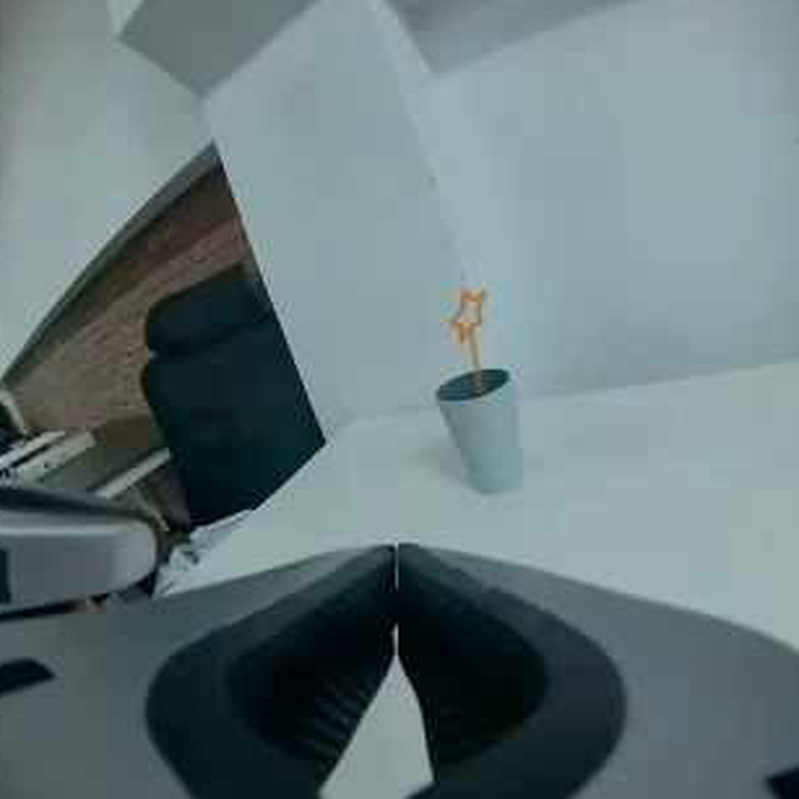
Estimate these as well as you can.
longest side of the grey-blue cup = 13.2 cm
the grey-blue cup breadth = 6.3 cm
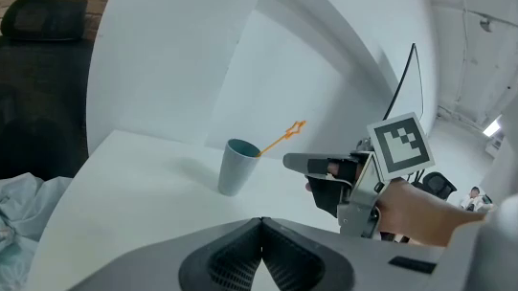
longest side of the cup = 13.1 cm
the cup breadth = 6.3 cm
